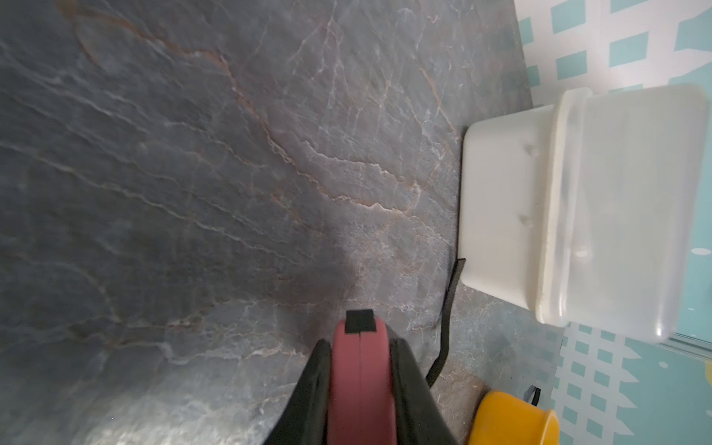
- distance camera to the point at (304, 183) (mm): 119
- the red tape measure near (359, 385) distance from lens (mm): 83
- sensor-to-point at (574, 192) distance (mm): 160
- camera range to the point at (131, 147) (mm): 78
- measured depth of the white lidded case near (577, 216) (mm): 159
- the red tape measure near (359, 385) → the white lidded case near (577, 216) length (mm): 168
